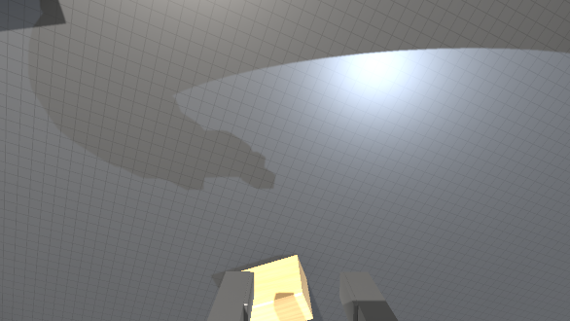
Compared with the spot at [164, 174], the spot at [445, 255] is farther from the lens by 5.9cm.
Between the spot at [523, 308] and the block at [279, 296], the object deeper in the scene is the spot at [523, 308].
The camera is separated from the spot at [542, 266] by 32.7cm.
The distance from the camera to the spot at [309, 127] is 24.3cm.
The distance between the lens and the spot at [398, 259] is 31.0cm.
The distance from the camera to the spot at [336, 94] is 23.3cm.
